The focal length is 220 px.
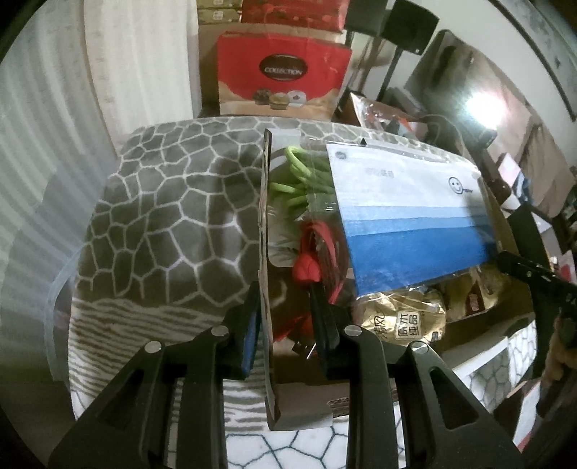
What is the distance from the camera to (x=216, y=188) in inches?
7.81

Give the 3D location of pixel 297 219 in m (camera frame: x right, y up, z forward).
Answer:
(0.004, 0.002, 0.164)

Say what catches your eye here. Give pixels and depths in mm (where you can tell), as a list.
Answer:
- grey pebble-patterned blanket (173, 216): 175 mm
- gold snack packet (404, 317): 125 mm
- cardboard box (268, 288)
- coiled green cable (299, 176)
- blue-and-white packet (414, 223): 131 mm

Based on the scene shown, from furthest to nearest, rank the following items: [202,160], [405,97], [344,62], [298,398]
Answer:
[405,97], [344,62], [202,160], [298,398]

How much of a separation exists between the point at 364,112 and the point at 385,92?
1.353 feet

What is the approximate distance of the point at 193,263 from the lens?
0.517ft

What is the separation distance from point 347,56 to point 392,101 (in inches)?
23.23

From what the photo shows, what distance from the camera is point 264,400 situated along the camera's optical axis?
10.7cm

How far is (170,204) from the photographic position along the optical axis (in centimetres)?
18.1

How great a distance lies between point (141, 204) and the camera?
17.5 centimetres

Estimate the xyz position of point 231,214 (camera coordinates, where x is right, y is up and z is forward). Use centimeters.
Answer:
(-5.4, 0.8, 18.7)

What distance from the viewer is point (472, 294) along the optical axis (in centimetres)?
10.9

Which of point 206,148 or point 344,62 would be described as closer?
point 206,148

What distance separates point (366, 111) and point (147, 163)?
0.73 metres

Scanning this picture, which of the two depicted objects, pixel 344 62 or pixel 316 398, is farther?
pixel 344 62

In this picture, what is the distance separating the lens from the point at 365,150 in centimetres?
16.4

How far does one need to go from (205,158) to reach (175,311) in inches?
6.21

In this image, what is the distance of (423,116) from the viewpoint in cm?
69.9
